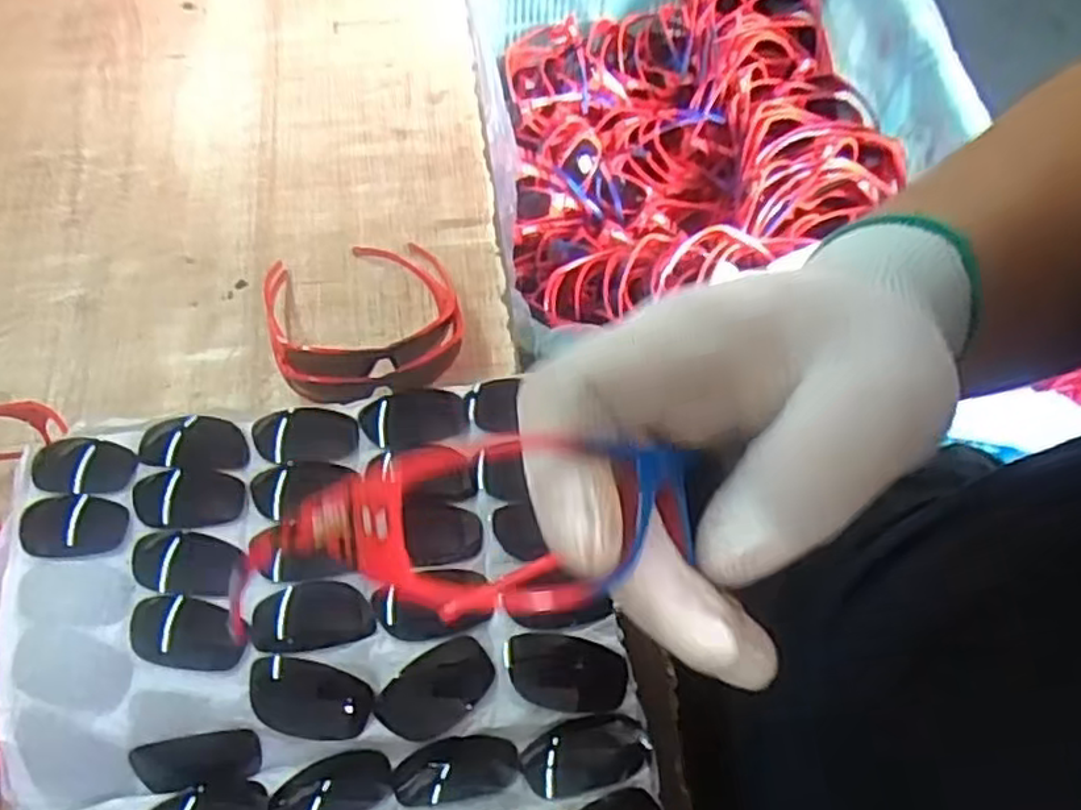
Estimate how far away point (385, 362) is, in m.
0.553
